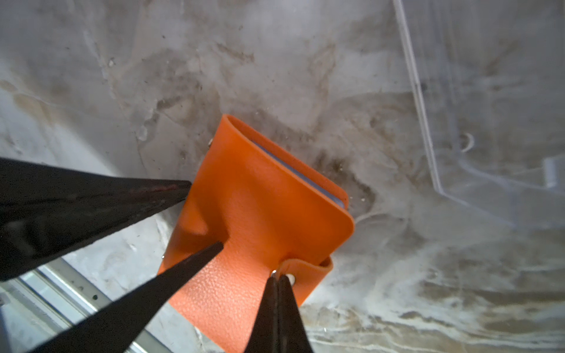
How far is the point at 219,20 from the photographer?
0.286 feet

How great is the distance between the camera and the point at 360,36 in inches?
3.06

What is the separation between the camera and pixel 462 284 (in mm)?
95

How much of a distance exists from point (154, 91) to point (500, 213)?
0.555 feet

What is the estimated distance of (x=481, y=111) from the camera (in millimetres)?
75

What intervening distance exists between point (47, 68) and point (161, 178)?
0.09 m

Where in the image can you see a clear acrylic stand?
(489, 122)

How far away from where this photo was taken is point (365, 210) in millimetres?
95

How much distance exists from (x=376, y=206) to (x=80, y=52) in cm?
17.2

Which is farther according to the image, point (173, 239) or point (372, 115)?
point (173, 239)

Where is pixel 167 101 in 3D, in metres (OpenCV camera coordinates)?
(-0.058, -0.036, 0.103)

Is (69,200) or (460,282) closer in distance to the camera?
(69,200)

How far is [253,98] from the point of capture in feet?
0.30

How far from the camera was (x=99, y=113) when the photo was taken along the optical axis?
0.11 metres

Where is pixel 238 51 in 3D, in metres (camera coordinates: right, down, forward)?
(-0.018, -0.052, 0.089)

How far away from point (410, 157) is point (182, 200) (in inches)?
4.63

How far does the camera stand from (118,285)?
153 mm

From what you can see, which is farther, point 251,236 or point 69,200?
point 251,236
